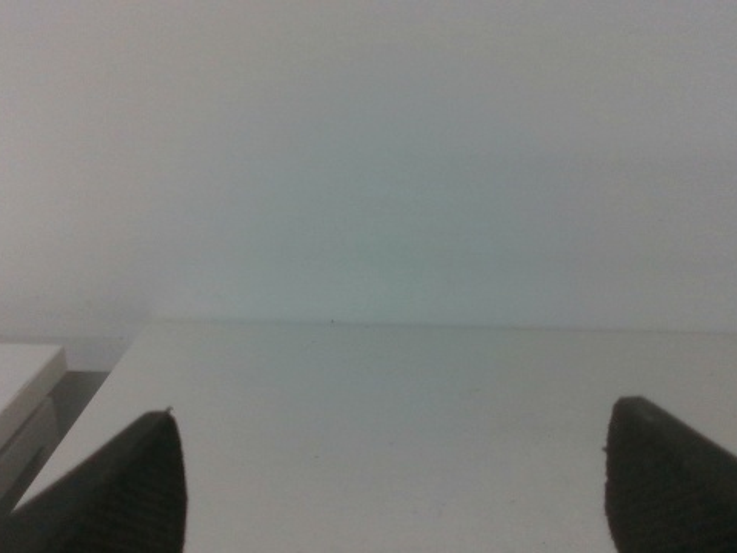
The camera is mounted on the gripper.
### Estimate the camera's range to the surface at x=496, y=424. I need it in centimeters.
50 centimeters

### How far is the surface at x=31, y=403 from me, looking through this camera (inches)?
21 inches

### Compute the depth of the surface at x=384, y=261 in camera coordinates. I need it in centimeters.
63 centimeters

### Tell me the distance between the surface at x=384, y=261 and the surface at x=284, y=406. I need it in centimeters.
18 centimeters

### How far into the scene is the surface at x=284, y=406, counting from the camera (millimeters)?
519 millimeters

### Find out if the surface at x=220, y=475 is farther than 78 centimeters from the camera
no

